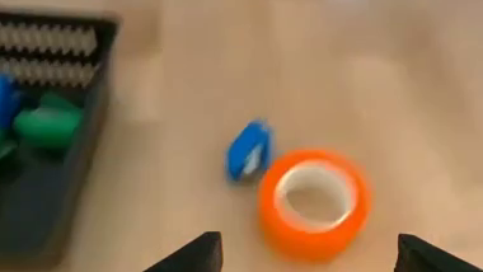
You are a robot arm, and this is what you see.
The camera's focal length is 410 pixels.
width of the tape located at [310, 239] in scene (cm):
6.2
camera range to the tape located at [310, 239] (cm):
22.0
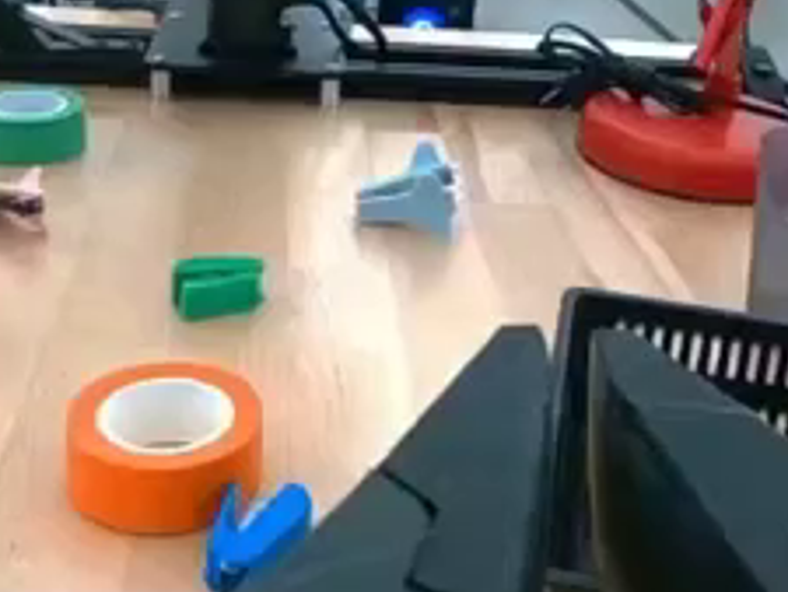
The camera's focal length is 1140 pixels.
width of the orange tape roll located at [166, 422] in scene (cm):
5.7
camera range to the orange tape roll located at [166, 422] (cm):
38.1
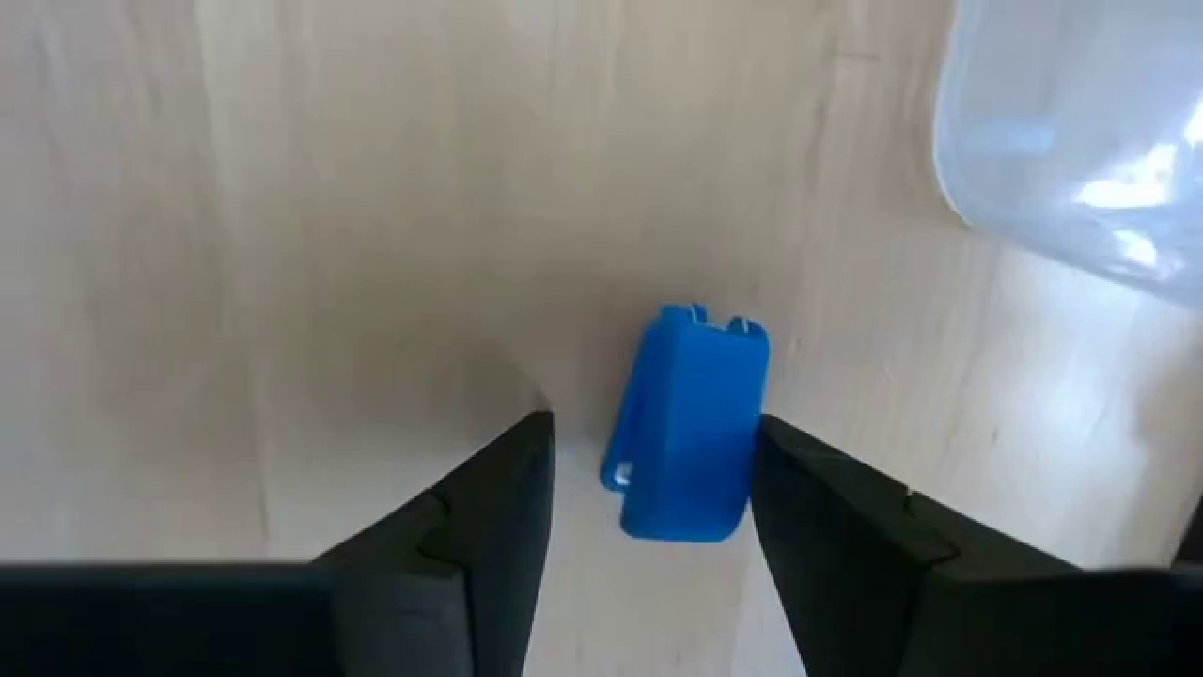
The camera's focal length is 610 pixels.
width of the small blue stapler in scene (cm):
2.3
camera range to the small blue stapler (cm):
9.8
